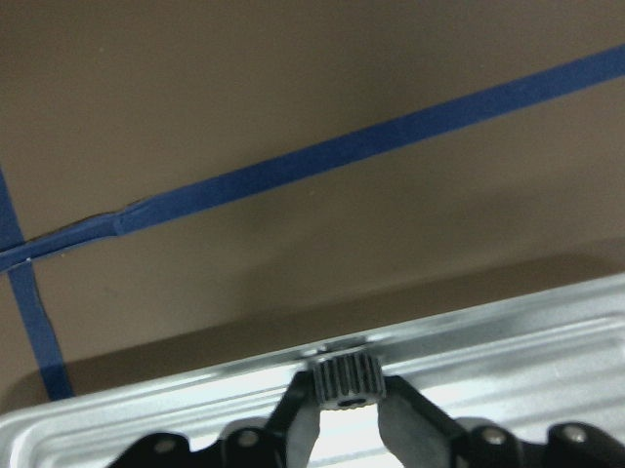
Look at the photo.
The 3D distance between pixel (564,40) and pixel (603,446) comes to 13.1 centimetres.
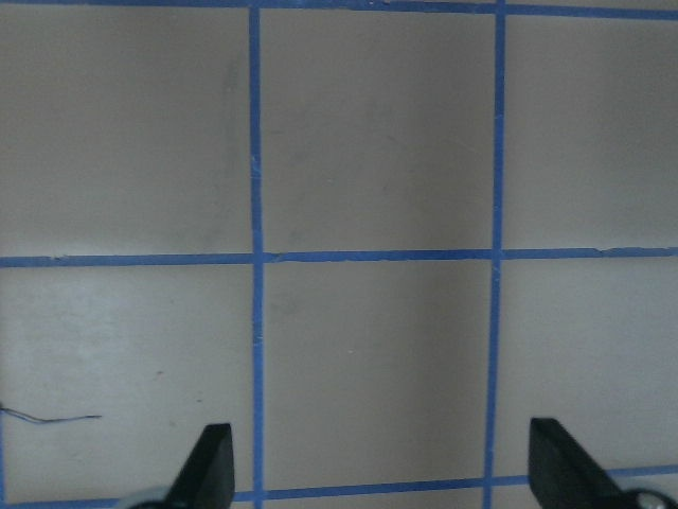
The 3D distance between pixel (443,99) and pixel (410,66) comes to 4.5 centimetres.
